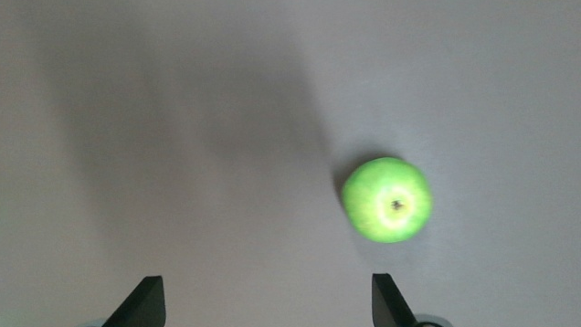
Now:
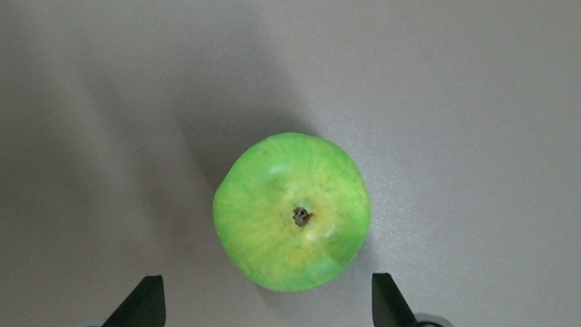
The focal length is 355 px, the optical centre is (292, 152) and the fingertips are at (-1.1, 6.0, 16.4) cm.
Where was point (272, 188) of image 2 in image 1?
[383, 189]
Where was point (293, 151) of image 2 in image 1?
[396, 171]
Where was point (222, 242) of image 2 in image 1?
[349, 212]
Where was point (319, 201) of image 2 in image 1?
[407, 199]
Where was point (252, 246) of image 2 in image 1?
[369, 216]
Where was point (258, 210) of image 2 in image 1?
[375, 199]
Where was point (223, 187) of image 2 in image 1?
[354, 184]
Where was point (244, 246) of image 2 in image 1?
[364, 216]
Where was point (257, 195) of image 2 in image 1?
[374, 191]
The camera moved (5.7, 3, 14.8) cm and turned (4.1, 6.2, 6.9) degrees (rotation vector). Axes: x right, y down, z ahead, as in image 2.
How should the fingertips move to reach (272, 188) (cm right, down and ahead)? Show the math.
Same point in image 1: (383, 189)
Lens distortion: small
Without the rotation = (383, 189) rotated by (-4.1, -6.2, -6.9) degrees = (349, 205)
Parallax in x = 349 - 272 = 77 px
Pixels from centre = 349 - 292 = 57 px
Depth = (focal length × move right - pixels from centre × move ahead) / parallax = (355 × 5.7 - 57 × 14.8) / 77 = (2023.5 - 843.6) / 77 = 1179.9 / 77 = 15.3 cm
Right of the camera = (x - centre x) × depth / focal length = (272 - 292) × 15.3 / 355 = -0.9 cm
Down from the camera = (y - centre y) × depth / focal length = (188 - 152) × 15.3 / 355 = 1.6 cm
From the fingertips = (right, down, depth) - fingertips = (-0.9, 1.6, 15.3) - (-1.1, 6.0, 16.4) = (0.2, -4.4, -1.1) cm
Between the fingers? no
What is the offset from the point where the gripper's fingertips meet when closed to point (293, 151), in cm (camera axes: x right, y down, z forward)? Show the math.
Same point in image 1: (396, 171)
Lens distortion: small
Without the rotation = (396, 171) rotated by (-4.1, -6.2, -6.9) degrees = (359, 186)
Parallax in x = 359 - 293 = 66 px
Pixels from centre = 359 - 292 = 67 px
Depth = (focal length × move right - pixels from centre × move ahead) / parallax = (355 × 5.7 - 67 × 14.8) / 66 = (2023.5 - 991.6) / 66 = 1031.9 / 66 = 15.6 cm
Right of the camera = (x - centre x) × depth / focal length = (293 - 292) × 15.6 / 355 = 0.0 cm
Down from the camera = (y - centre y) × depth / focal length = (151 - 152) × 15.6 / 355 = 0.0 cm
From the fingertips = (right, down, depth) - fingertips = (0.0, 0.0, 15.6) - (-1.1, 6.0, 16.4) = (1.1, -6.0, -0.8) cm
Between the fingers? no
